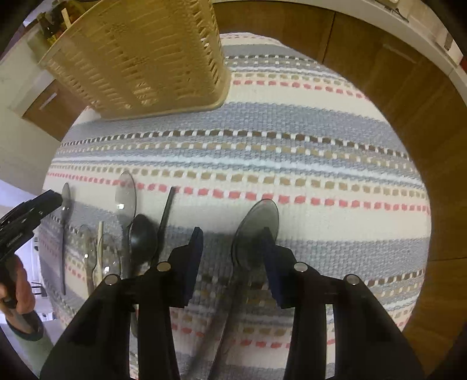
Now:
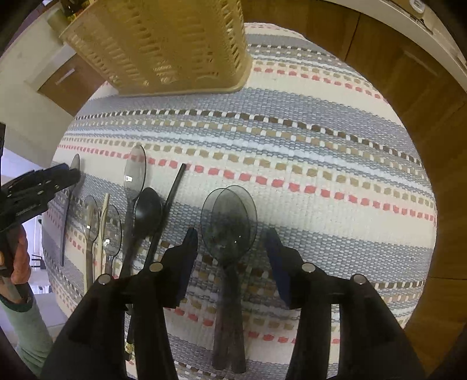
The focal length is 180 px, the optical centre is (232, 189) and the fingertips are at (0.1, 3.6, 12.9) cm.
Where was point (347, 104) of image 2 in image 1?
[329, 108]
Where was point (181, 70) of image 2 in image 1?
[161, 91]
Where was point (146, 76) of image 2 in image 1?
[127, 99]
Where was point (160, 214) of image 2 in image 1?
[155, 239]
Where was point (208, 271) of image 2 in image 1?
[209, 289]
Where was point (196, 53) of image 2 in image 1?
[175, 73]
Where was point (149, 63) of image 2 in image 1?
[129, 86]
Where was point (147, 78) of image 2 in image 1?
[128, 102]
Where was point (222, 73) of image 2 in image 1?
[202, 91]
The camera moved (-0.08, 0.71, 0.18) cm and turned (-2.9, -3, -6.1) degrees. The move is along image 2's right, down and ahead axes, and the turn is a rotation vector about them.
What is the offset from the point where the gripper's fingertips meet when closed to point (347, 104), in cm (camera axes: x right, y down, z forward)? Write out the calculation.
Same point in image 1: (329, 108)
Lens distortion: too large to triangulate
Depth ≈ 14.0 cm
Right of the camera ≈ 11.6 cm
Down from the camera ≈ -8.6 cm
Offset = (right, down, depth) − fingertips = (11.6, -8.6, 14.0) − (0.1, 3.6, 12.9) = (11.5, -12.2, 1.1) cm
Between the fingers? no
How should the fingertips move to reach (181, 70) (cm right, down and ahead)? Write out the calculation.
Same point in image 1: (161, 91)
Lens distortion: too large to triangulate
Depth ≈ 14.0 cm
Right of the camera ≈ -4.9 cm
Down from the camera ≈ -11.4 cm
Offset = (right, down, depth) − fingertips = (-4.9, -11.4, 14.0) − (0.1, 3.6, 12.9) = (-5.0, -15.0, 1.1) cm
Between the fingers? no
